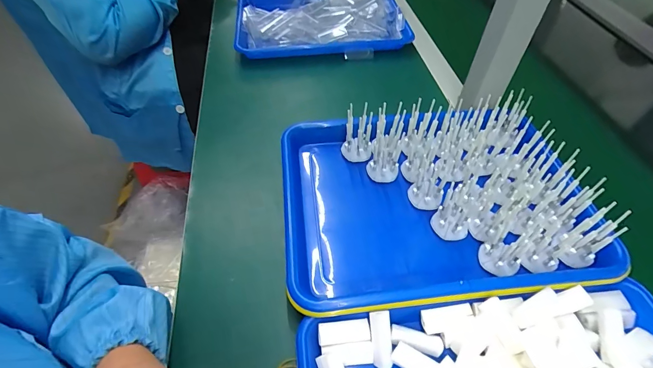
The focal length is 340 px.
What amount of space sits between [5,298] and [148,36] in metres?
0.789

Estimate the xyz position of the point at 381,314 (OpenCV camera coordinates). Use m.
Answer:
(0.049, 0.118, 0.302)

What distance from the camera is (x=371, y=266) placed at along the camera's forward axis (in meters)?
0.353

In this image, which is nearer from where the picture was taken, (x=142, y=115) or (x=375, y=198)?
(x=375, y=198)

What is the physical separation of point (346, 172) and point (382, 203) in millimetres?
63

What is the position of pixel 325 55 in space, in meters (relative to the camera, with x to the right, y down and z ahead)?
(-0.001, -0.236, 0.616)

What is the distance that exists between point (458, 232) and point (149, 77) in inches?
32.90

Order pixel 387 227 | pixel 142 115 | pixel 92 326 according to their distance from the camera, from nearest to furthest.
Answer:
pixel 92 326 < pixel 387 227 < pixel 142 115

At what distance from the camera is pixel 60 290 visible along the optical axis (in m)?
0.282

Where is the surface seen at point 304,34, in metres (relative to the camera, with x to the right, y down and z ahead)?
(-0.041, -0.281, 0.631)

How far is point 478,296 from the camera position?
1.000 ft

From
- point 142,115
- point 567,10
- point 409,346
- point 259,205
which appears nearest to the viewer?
point 409,346

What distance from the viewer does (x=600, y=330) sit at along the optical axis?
0.299 m

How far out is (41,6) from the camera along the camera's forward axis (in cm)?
69.8

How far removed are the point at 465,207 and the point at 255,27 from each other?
51.6cm

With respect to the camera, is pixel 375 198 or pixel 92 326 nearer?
pixel 92 326

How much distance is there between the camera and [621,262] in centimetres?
31.9

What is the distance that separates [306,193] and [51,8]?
715 millimetres

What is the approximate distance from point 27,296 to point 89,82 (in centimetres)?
82.4

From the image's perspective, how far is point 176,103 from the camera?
2.812 feet

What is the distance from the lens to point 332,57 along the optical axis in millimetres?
616

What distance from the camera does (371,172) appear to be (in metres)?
0.413

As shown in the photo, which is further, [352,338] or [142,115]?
[142,115]
